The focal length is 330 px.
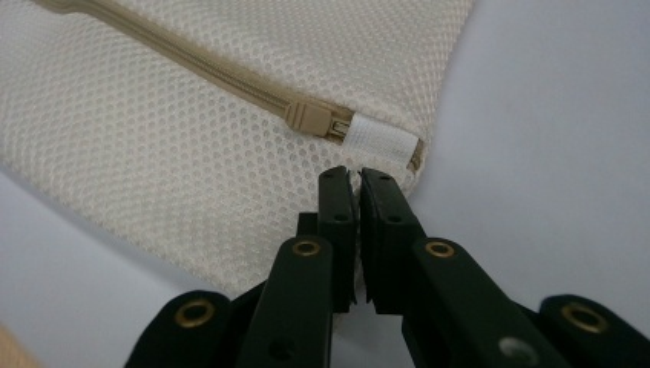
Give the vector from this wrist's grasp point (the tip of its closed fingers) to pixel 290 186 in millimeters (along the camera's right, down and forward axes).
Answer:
(-21, -6, 9)

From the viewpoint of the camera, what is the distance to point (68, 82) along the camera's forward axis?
15.4 centimetres

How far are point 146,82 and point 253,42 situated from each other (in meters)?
0.053

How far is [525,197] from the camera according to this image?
13.3 centimetres

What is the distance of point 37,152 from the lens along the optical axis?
138mm

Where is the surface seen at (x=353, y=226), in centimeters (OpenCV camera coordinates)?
(0.7, 1.0, 7.8)

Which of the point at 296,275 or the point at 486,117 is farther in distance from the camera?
the point at 486,117

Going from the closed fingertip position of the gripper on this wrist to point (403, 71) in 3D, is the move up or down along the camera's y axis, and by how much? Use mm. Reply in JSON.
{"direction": "up", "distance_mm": 54}

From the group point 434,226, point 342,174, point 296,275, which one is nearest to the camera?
point 296,275

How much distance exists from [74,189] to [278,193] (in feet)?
0.268

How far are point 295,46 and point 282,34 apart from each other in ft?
0.045

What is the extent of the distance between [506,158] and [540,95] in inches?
1.51

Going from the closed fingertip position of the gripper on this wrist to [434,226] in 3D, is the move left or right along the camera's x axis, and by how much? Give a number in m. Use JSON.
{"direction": "right", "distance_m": 0.034}

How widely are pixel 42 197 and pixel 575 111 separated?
0.804 feet

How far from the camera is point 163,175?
0.129 meters

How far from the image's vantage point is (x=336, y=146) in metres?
0.123

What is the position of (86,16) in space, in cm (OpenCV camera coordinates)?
(-12.6, -8.9, 17.5)

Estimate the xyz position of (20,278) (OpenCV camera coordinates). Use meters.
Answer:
(-0.130, 0.041, 0.142)

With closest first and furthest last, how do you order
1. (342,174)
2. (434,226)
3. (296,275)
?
(296,275)
(342,174)
(434,226)

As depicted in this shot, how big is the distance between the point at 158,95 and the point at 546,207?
0.553ft

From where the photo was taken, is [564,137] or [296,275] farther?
[564,137]

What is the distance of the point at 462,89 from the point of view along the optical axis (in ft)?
0.509

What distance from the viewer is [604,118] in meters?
0.145

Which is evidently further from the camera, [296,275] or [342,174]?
[342,174]

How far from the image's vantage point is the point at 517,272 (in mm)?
122

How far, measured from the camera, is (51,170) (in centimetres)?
13.4

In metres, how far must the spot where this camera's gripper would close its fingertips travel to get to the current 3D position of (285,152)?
0.032
